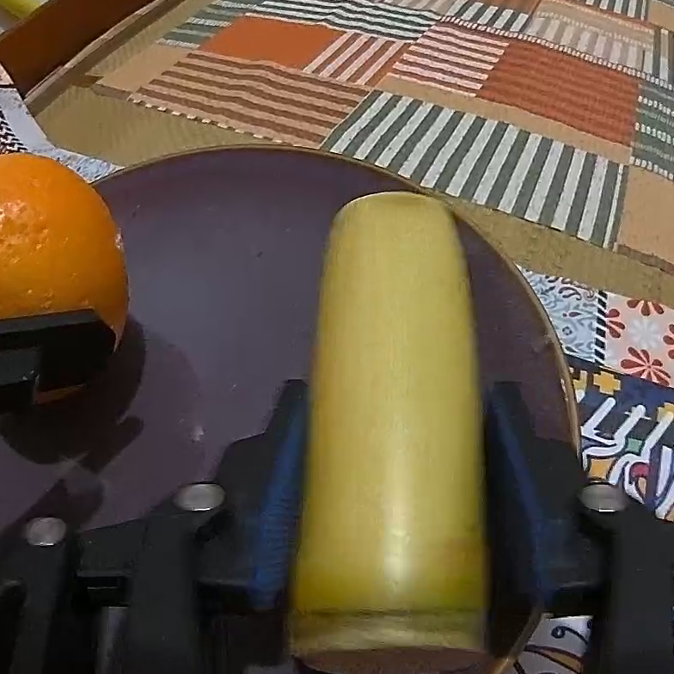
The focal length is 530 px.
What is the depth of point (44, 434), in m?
0.12
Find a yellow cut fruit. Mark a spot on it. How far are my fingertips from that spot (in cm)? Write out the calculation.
Where the fingertips would meet: pixel (400, 416), depth ~ 12.9 cm
Yellow cut fruit: pixel (394, 429), depth ~ 9.4 cm
Ahead = object depth - fingertip depth = 9.4 - 12.9 = -3.5 cm
Right of the fingertips ~ -0.1 cm
Down from the fingertips ~ -0.7 cm
Total distance = sqrt(ahead**2 + right**2 + down**2) = sqrt((-3.5)**2 + (-0.1)**2 + (-0.7)**2) = 3.6 cm
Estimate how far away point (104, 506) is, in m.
0.12
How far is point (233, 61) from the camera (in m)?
0.62
